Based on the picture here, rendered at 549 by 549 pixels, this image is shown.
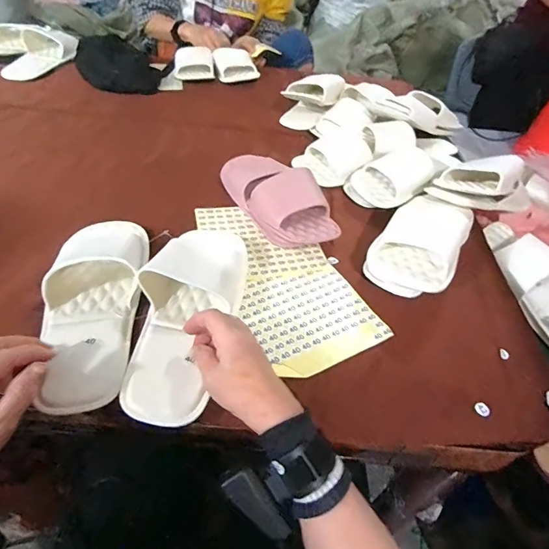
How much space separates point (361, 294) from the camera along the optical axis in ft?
1.703

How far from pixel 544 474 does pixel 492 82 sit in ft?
3.903

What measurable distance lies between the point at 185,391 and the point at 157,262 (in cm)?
15.6

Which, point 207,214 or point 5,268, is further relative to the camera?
point 207,214

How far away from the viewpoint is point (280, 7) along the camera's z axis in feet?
4.108

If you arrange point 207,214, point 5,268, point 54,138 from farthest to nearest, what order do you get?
point 54,138, point 207,214, point 5,268

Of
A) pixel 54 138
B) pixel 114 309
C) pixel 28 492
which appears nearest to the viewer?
pixel 28 492

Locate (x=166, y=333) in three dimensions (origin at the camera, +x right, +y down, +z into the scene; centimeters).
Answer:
(-12.1, 6.6, 43.7)

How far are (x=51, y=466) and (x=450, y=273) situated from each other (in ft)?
1.602

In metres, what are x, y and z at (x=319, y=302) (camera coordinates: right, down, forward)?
(0.057, 0.036, 0.499)

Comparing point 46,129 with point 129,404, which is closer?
point 129,404

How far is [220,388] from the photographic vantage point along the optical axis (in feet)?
1.127

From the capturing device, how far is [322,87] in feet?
2.603

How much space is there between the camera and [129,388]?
38.7 cm

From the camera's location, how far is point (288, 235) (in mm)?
541

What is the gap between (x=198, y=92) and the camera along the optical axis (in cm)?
92.4

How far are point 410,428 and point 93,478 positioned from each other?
33.4 centimetres

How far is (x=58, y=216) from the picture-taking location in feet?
1.835

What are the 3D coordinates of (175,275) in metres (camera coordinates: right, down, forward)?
(-0.117, 0.001, 0.458)

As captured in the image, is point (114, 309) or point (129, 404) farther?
point (114, 309)

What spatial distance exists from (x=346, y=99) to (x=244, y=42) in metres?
0.465

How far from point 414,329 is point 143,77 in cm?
84.9

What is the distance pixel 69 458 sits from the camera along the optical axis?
38.4 cm
